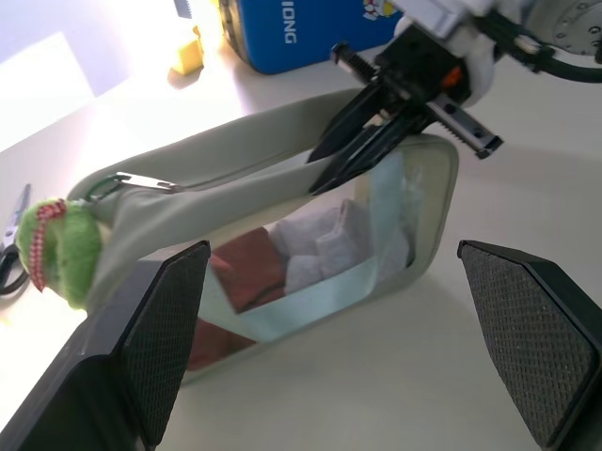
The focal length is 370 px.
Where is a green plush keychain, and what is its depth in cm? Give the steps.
Position in the image: (59, 250)
Endpoints: (46, 285), (69, 201)
Size in pixels = sqrt((69 - 46)**2 + (285 - 201)**2) = 87 px
Real size ~ 5.0 cm
Depth = focal length * real size / size in pixels = 370 * 5.0 / 87 = 21.3 cm
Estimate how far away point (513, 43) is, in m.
0.186
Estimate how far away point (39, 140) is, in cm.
51.7
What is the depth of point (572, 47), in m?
0.225
